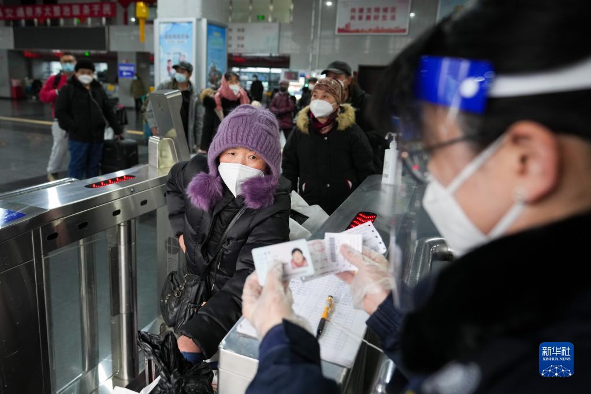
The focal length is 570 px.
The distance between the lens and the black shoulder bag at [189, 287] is 1.930 meters.
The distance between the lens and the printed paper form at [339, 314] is 1.367 meters.
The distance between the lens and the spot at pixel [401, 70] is 0.932 meters.
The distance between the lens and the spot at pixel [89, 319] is 2.441 meters.
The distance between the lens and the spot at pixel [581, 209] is 0.813 meters.
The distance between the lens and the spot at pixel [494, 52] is 0.818 meters.
